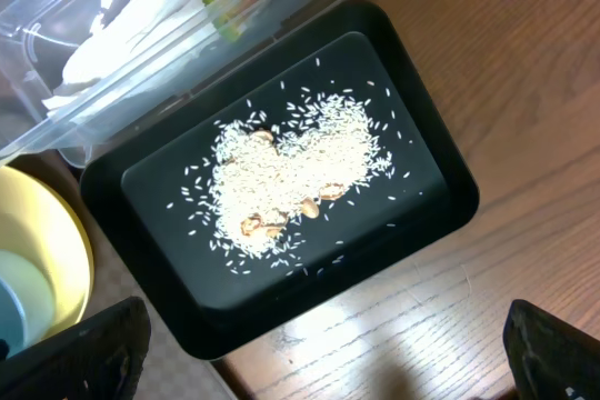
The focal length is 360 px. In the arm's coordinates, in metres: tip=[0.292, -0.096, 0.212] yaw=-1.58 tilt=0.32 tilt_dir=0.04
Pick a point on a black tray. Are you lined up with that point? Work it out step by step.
Black tray: pixel (220, 306)
Where the gripper would land: (327, 211)
Gap right in the image: about -0.097 m
Gap up in the image: about -0.090 m
Image right, in the arm's axes = (cos(yaw), sin(yaw)) = (cos(-1.58), sin(-1.58)) = (-0.009, -1.000)
Image up, in the arm's axes = (-sin(yaw), cos(yaw)) = (1.000, -0.009)
Move = gap right * image right + gap up * image up = -0.097 * (-0.009, -1.000) + (-0.090) * (1.000, -0.009) = (-0.089, 0.098) m
Goal = tip + move = (0.292, -0.096) + (-0.089, 0.098) = (0.203, 0.002) m
Distance to move = sqrt((-0.089)^2 + 0.098^2) = 0.132 m
Lined up (within 0.02 m)? 0.132 >= 0.02, so no
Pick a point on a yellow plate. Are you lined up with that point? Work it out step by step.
Yellow plate: pixel (26, 223)
Where the gripper would land: (327, 211)
Gap right in the image: about -0.269 m
Gap up in the image: about -0.014 m
Image right, in the arm's axes = (cos(yaw), sin(yaw)) = (cos(-1.58), sin(-1.58)) = (-0.009, -1.000)
Image up, in the arm's axes = (-sin(yaw), cos(yaw)) = (1.000, -0.009)
Move = gap right * image right + gap up * image up = -0.269 * (-0.009, -1.000) + (-0.014) * (1.000, -0.009) = (-0.012, 0.269) m
Goal = tip + move = (0.292, -0.096) + (-0.012, 0.269) = (0.280, 0.173) m
Distance to move = sqrt((-0.012)^2 + 0.269^2) = 0.269 m
Lined up (within 0.02 m)? 0.269 >= 0.02, so no
